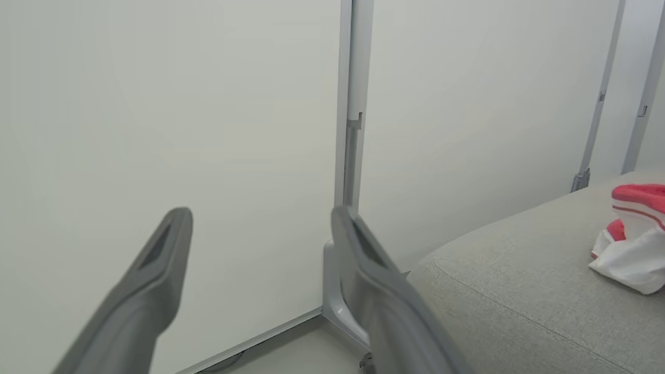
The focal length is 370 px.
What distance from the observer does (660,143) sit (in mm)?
1405

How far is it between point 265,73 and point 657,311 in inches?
22.30

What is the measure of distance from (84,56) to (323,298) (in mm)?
657

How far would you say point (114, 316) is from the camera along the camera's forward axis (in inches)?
2.61

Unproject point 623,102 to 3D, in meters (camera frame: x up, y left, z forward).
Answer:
(0.304, -1.036, 1.461)

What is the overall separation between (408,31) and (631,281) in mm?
560

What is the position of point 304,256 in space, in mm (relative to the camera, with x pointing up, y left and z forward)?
(-143, 58, 761)

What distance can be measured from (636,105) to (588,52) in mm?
353

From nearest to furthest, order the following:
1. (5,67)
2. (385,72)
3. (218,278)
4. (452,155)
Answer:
1. (5,67)
2. (218,278)
3. (385,72)
4. (452,155)

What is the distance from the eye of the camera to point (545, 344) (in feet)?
1.36

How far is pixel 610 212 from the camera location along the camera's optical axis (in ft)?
2.10

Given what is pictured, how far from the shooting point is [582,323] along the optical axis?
0.41 m

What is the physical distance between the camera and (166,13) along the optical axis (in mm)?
470

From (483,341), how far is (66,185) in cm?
55.7

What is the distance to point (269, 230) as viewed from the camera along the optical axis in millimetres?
684

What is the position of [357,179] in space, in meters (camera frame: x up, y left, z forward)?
(0.016, -0.051, 0.799)

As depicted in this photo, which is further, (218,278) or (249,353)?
(249,353)

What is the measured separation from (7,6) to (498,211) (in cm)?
128.7

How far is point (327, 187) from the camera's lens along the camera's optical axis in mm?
752

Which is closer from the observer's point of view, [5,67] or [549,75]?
[5,67]

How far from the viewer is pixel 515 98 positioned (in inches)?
44.04

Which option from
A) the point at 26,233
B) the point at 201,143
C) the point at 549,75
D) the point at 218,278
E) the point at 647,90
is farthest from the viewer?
the point at 647,90

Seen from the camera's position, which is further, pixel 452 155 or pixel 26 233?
pixel 452 155
